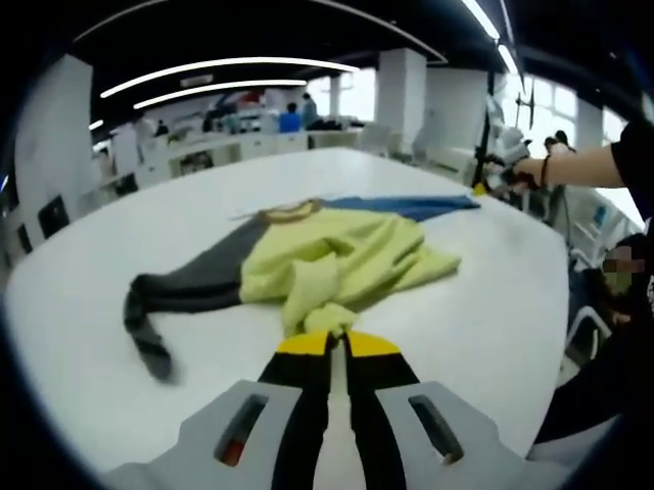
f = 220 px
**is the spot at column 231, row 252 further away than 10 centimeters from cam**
yes

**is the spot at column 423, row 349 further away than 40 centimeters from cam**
no

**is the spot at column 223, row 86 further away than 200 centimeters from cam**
yes

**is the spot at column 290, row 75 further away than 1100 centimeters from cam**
no

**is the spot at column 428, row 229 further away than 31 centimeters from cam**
yes

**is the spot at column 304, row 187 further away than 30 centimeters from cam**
yes

